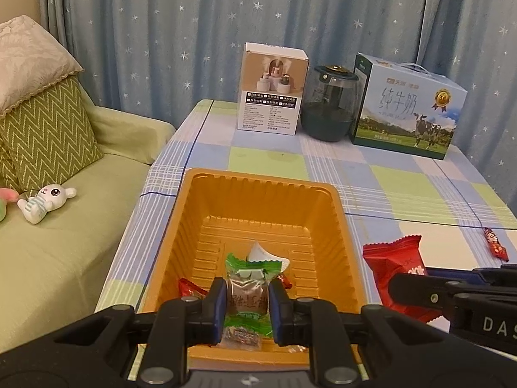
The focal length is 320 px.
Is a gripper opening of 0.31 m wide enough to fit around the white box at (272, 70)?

yes

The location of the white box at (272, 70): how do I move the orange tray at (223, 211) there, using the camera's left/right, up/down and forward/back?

0.086 m to the right; 0.293 m up; 0.158 m forward

